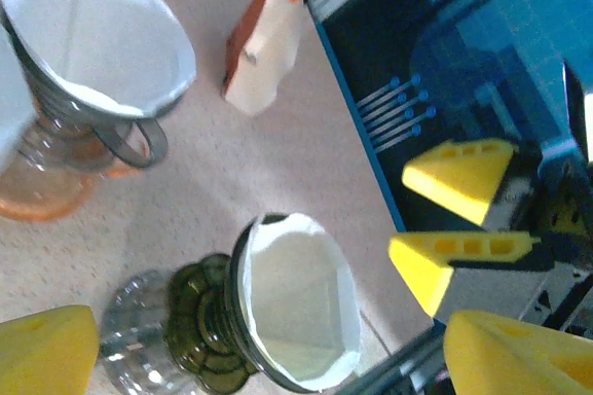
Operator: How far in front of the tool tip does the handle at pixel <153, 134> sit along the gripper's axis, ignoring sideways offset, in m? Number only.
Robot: 0.156
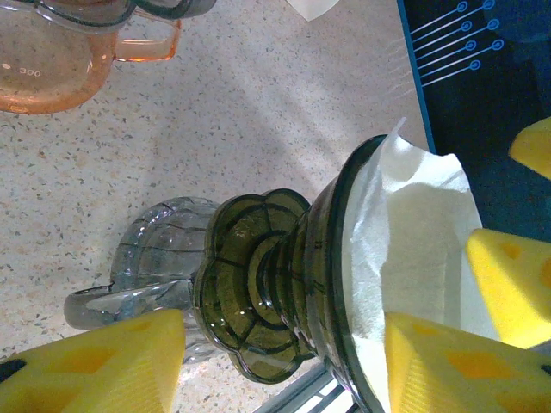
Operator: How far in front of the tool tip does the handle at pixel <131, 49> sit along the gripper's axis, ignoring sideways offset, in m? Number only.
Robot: 0.163
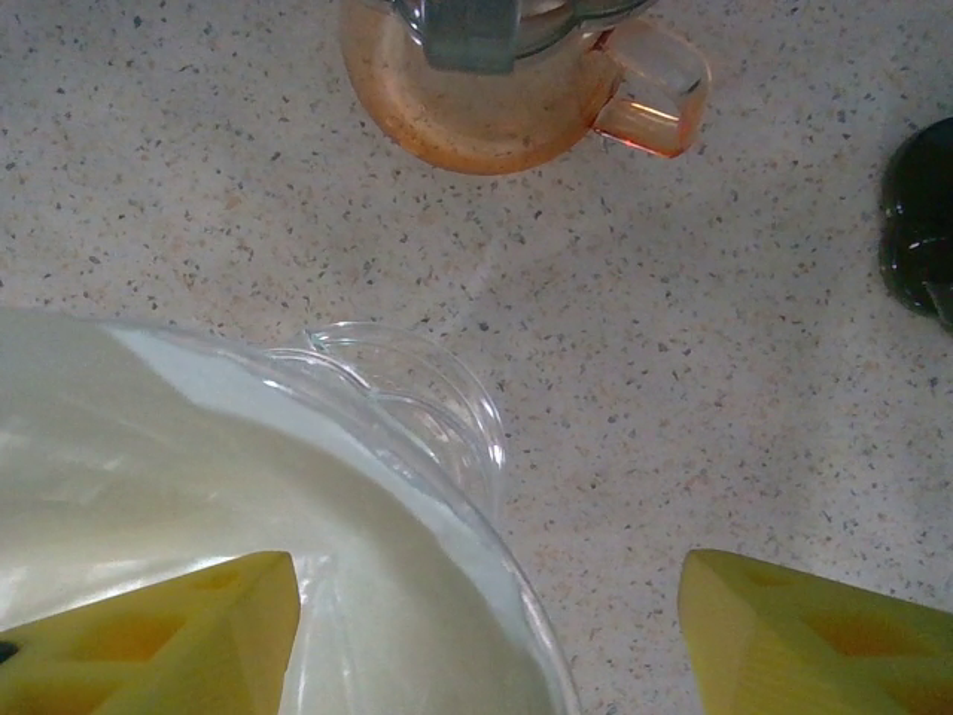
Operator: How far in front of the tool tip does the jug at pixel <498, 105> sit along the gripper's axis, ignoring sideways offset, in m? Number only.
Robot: 0.174
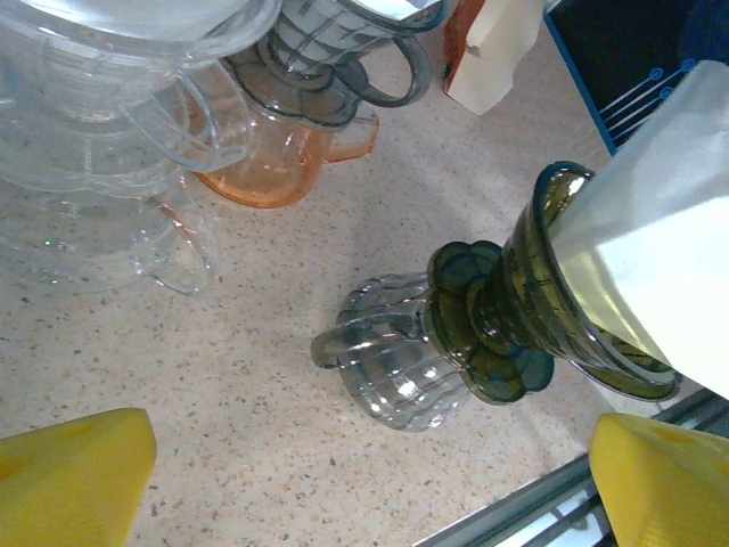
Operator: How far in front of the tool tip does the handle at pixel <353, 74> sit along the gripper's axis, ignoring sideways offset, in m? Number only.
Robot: 0.188
